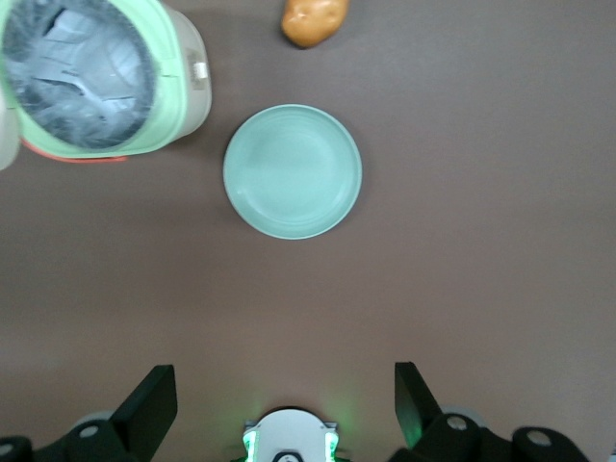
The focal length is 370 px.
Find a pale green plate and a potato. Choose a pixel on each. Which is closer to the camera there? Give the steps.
Pale green plate: pixel (292, 173), depth ≈ 55.5 cm
Potato: pixel (311, 21), depth ≈ 43.9 cm
Compare the depths: 43.9 < 55.5
Answer: potato
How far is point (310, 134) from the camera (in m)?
0.532
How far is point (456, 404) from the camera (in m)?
0.727
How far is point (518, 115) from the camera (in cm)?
53.0
